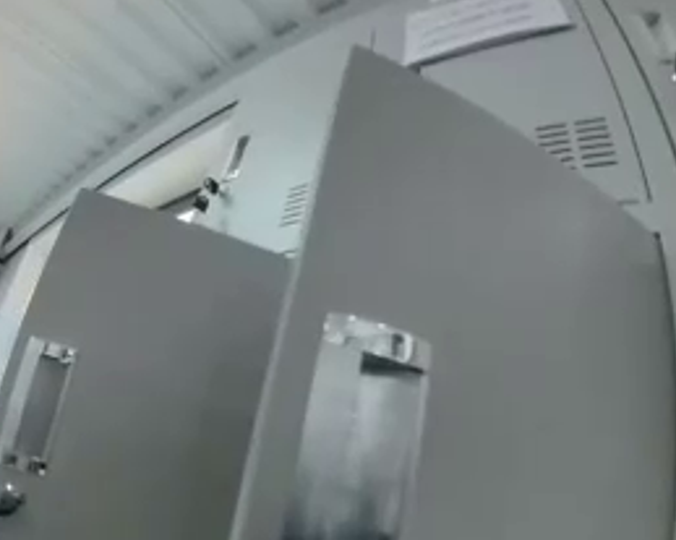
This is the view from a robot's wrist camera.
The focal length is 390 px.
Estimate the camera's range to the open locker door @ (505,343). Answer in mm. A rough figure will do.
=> 156 millimeters
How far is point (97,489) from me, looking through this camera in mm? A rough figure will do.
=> 240 millimeters
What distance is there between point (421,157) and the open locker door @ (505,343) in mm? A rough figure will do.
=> 84 millimeters
